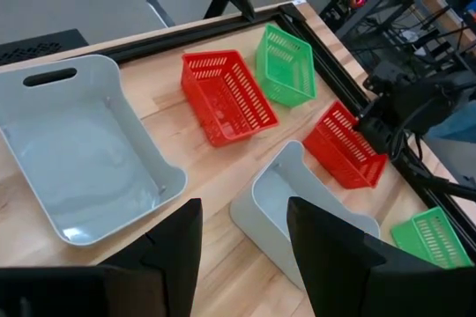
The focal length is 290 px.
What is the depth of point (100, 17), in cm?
149.9
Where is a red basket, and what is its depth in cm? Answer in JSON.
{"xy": [234, 113], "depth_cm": 49.6}
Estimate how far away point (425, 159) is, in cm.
72.3
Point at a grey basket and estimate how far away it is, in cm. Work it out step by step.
Pixel: (101, 176)
Edges: (43, 65), (132, 222)
Size in the image = √((132 - 43)² + (222 - 65)²) = 180 px
True size ≈ 20.3 cm
Distance = focal length · true size / size in the image = 290 · 20.3 / 180 = 32.7 cm
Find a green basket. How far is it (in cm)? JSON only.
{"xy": [287, 69], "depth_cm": 62.2}
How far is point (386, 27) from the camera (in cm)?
287.8
